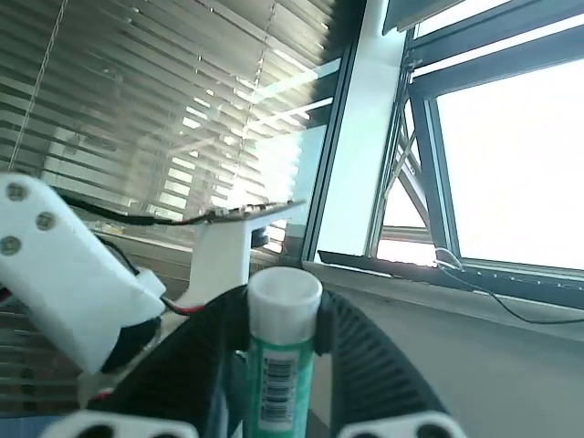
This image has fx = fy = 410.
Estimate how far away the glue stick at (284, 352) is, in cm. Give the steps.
Physical span ≈ 1.9 cm
Edges: (247, 351), (314, 353)
Span in pixels = √((314 - 247)² + (353 - 351)²) = 67 px
Distance from the camera = focal length · physical span / span in pixels = 410 · 1.9 / 67 = 11.6 cm
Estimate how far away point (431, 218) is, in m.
1.01
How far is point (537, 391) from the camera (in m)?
0.45
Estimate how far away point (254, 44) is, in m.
0.75
